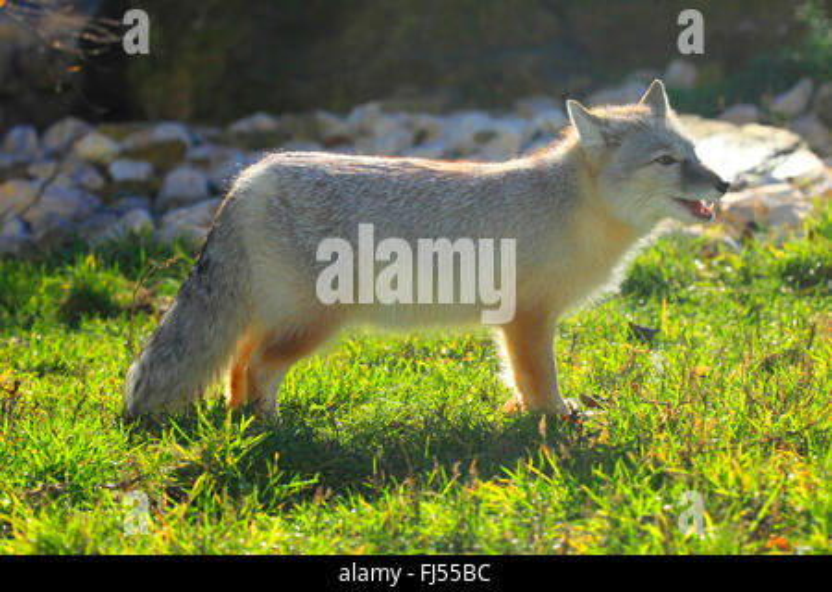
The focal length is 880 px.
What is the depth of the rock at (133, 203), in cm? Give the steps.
Opposite edges: (111, 207), (149, 201)
Actual span ~ 39.4 cm
Apparent span = sqrt((149 - 111)**2 + (207 - 201)**2) = 38 px
Depth = focal length * actual span / apparent span = 880 * 39.4 / 38 = 912.4 cm
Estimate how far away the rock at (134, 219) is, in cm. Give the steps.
Opposite edges: (118, 221), (154, 221)
Actual span ~ 33.3 cm
Apparent span = 154 - 118 = 36 px
Depth = focal length * actual span / apparent span = 880 * 33.3 / 36 = 814.0 cm
